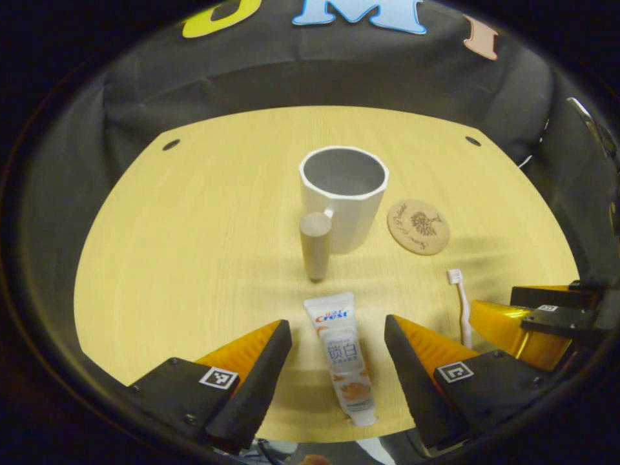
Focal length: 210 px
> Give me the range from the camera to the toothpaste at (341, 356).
5.5 inches.
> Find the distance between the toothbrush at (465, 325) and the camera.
5.8 inches.
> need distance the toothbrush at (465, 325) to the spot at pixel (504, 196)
13.3 inches.
